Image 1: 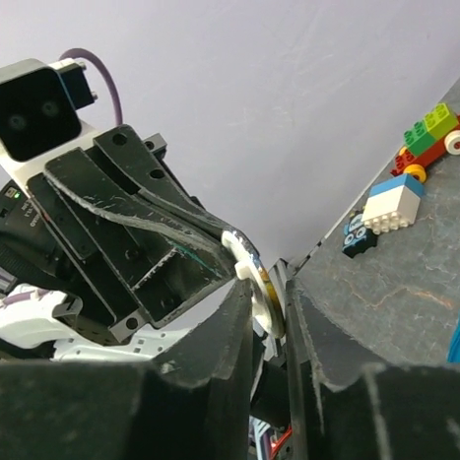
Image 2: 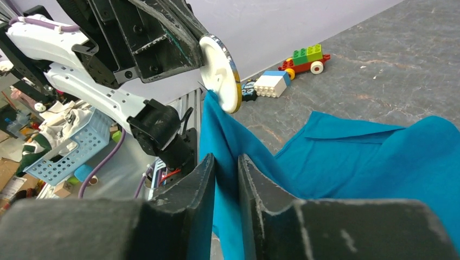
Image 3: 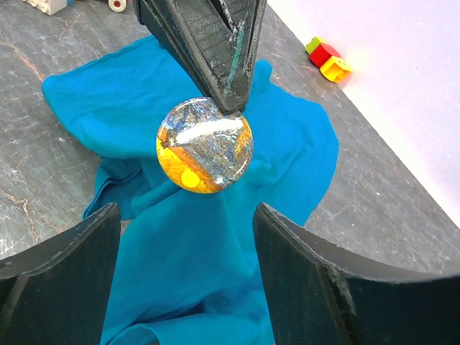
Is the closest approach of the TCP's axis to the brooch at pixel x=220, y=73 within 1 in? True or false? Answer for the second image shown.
false

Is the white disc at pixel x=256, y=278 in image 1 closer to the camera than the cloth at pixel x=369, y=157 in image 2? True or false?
true

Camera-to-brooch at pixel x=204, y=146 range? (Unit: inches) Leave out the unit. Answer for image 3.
5.3

